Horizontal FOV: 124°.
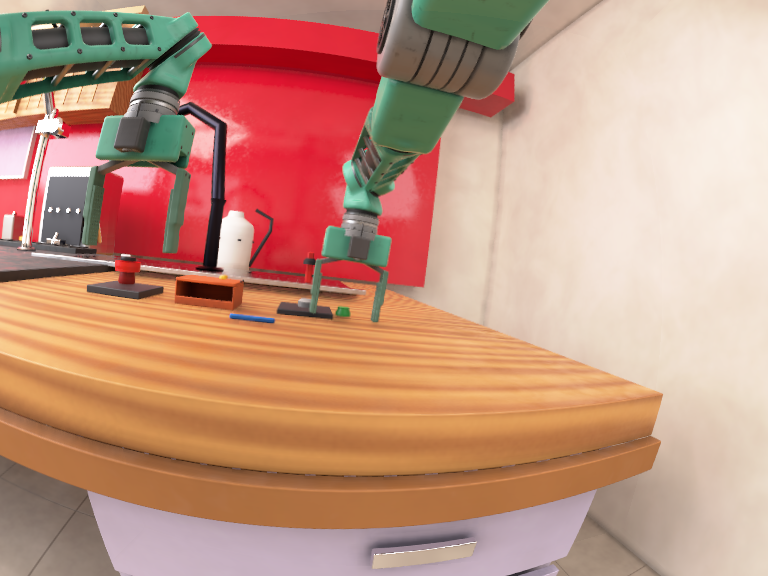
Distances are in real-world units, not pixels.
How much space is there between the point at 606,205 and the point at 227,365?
5.648 ft

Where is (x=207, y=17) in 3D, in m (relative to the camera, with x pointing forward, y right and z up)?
(1.545, -1.089, 1.669)

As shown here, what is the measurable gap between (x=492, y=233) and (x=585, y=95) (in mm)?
1207

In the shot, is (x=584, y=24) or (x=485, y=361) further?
(x=584, y=24)

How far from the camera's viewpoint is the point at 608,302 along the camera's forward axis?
4.557 feet

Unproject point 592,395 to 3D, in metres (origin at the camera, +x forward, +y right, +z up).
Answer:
(0.312, 0.216, -0.111)

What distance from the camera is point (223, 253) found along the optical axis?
1587mm

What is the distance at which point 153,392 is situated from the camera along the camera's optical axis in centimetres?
20.2

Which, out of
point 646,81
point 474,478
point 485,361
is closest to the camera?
point 474,478

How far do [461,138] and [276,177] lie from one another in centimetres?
134.0

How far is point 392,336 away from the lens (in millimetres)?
535

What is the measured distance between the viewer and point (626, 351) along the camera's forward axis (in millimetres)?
1247

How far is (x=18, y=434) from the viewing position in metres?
0.157

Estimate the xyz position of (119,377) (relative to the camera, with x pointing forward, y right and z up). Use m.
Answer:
(0.205, -0.195, -0.066)

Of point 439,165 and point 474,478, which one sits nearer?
point 474,478

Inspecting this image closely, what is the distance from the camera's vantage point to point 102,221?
1422mm

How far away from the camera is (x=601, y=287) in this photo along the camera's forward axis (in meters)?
1.442

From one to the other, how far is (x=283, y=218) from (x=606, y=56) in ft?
6.816

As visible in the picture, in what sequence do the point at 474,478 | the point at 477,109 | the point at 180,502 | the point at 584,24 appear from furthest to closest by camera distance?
the point at 477,109 > the point at 584,24 > the point at 474,478 > the point at 180,502

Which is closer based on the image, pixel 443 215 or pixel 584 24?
pixel 584 24

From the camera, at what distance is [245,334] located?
0.413m

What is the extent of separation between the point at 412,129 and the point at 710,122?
1386mm

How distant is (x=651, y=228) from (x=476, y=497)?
144.4 centimetres
